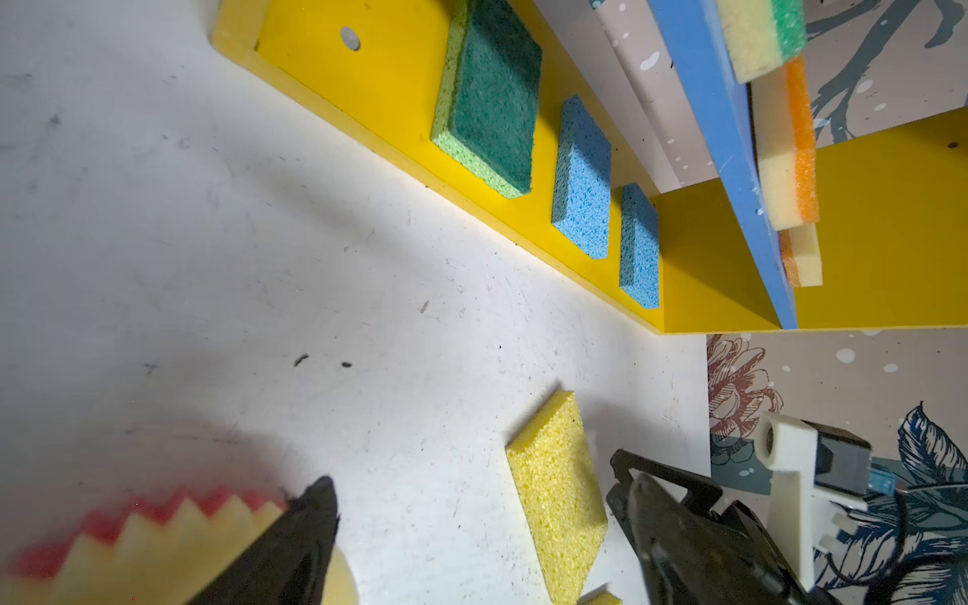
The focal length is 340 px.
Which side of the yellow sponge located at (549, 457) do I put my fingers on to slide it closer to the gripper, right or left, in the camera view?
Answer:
Right
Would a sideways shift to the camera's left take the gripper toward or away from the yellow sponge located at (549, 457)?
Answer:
Away from
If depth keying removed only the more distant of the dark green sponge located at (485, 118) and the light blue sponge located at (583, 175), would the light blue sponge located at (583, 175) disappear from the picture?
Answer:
Yes
